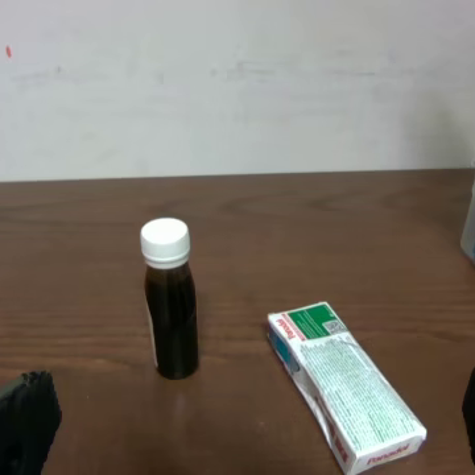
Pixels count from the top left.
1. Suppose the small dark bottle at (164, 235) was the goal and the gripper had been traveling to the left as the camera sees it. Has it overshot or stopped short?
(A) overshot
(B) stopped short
B
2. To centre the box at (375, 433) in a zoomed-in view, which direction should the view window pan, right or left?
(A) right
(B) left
A
